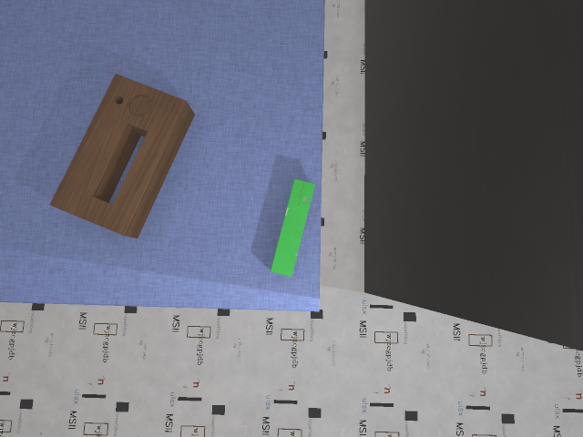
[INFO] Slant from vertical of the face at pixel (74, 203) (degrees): 90
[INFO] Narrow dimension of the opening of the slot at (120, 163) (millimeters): 30
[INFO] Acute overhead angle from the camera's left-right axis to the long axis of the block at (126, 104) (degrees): 68
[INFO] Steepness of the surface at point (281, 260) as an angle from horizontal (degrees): 0
